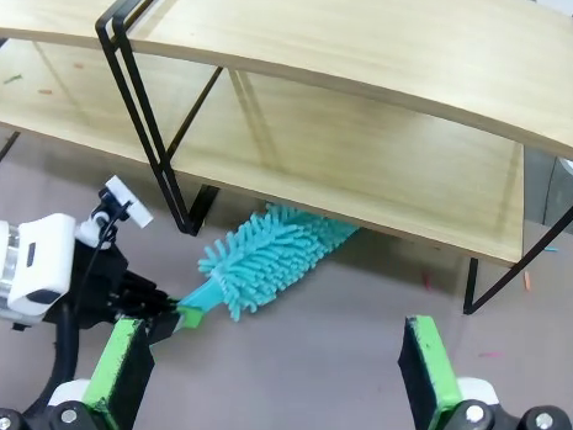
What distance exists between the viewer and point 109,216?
1.224 feet

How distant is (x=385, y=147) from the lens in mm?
495

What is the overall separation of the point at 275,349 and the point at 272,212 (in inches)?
6.75

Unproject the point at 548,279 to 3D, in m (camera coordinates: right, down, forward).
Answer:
(0.392, 0.096, 0.582)

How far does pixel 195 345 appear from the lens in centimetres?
54.3

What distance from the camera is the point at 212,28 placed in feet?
1.07

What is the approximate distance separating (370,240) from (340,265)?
5.7cm

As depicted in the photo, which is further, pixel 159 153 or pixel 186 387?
pixel 186 387

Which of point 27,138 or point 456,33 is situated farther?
point 27,138

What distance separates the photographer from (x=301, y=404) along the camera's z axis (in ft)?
1.67

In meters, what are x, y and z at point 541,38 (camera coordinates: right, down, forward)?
(0.235, -0.159, 0.339)

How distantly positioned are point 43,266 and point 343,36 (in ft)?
0.96

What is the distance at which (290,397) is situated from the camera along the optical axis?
51.2 cm

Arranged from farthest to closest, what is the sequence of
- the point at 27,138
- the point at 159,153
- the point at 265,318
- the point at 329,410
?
the point at 27,138, the point at 265,318, the point at 329,410, the point at 159,153

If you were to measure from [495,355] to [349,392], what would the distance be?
20.5 cm

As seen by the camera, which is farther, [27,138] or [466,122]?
[27,138]

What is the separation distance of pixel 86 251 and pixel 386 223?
288 millimetres

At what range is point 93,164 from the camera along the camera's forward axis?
26.74 inches

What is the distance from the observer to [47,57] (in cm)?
58.5

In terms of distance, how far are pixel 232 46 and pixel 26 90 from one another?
1.347 feet

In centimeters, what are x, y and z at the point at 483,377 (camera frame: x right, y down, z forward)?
(25.8, 21.2, 51.7)

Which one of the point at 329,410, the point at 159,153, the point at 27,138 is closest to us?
the point at 159,153

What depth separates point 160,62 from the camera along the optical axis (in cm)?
57.6
